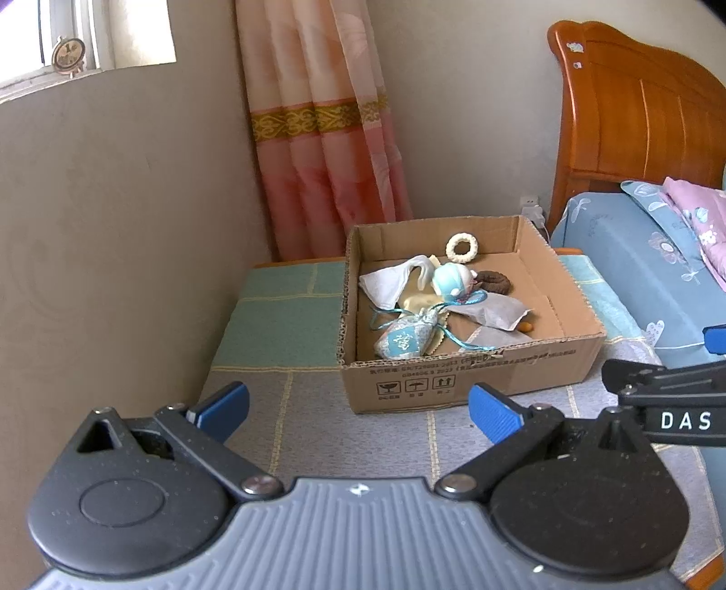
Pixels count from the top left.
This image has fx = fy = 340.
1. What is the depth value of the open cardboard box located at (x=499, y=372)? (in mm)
Estimated at 280 millimetres.
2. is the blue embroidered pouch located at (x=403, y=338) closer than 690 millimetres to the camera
Yes
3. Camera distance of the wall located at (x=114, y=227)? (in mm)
Looks like 254 millimetres.
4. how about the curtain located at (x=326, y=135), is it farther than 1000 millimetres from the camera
No
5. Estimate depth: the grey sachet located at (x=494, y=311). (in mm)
339 millimetres.
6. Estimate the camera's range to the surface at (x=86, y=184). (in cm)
Estimated at 20.9 centimetres.
